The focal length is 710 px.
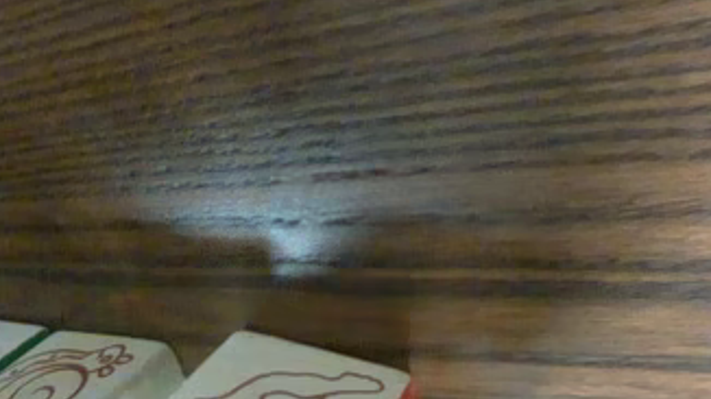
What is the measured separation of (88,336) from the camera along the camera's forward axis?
13.3cm

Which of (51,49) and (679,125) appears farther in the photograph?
(51,49)

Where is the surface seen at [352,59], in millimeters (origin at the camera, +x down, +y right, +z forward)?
(-17, 0, 86)

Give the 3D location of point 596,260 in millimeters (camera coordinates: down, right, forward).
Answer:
(7, 29, 82)

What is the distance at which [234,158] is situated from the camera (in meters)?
0.101

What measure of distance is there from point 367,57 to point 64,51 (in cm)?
4.9

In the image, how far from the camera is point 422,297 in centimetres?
9.6

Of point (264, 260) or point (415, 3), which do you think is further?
point (264, 260)

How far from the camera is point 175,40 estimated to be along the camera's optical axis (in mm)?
97

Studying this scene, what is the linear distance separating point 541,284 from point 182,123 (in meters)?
0.054

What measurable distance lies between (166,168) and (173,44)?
20mm

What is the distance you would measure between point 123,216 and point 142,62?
0.028m

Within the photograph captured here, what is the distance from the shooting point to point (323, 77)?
89mm

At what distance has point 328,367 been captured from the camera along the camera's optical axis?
10.5 centimetres

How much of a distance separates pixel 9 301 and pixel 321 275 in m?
0.075

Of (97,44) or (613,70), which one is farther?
(97,44)

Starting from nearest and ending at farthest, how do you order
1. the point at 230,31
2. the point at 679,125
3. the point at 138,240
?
the point at 679,125, the point at 230,31, the point at 138,240

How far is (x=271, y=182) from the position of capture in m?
0.100

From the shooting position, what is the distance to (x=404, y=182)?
9.0cm

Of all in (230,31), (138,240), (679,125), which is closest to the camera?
(679,125)

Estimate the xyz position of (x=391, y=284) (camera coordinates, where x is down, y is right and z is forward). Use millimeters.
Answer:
(12, 5, 98)

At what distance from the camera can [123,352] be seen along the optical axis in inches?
4.94

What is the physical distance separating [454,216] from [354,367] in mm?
30
